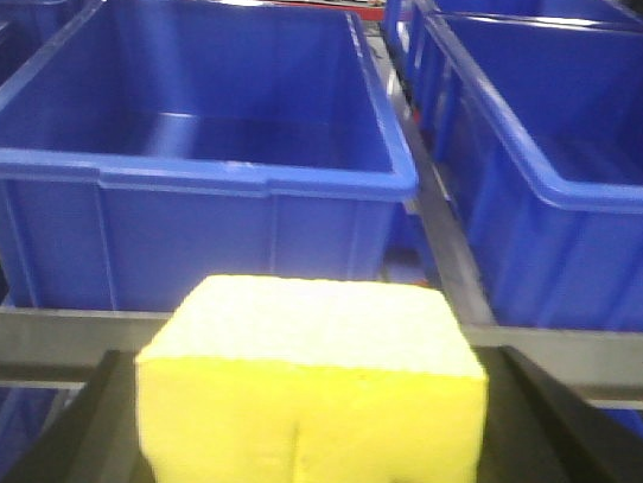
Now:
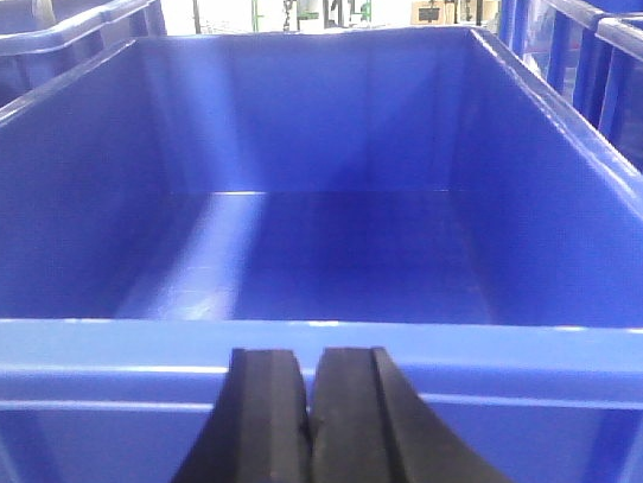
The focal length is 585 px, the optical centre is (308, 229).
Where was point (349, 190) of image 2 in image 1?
[260, 119]
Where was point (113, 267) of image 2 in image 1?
hidden
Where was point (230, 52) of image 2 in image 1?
[177, 11]
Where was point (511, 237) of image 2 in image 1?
[347, 151]
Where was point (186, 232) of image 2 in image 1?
[143, 139]
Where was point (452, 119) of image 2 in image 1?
[332, 74]
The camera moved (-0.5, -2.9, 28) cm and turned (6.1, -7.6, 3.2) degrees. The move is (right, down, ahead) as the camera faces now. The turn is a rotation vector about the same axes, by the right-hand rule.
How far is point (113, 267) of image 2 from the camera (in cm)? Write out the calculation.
Match in image 1: hidden, so can't triangulate
Estimated depth ≈ 50.0 cm
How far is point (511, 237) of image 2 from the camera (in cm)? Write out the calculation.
Match in image 1: (347, 151)
Lens distortion: small
Corrected for the turn = (347, 151) rotated by (-6.1, 7.6, -3.2) degrees = (423, 209)
Parallax in x = 423 - 511 = -88 px
Pixels from centre = 423 - 308 = 115 px
Depth = (focal length * move right - pixels from centre * move ahead) / parallax = (585 * (-0.5) - 115 * 28) / (-88) = (-292.5 - 3220) / (-88) = -3512.5 / (-88) = 39.9 cm
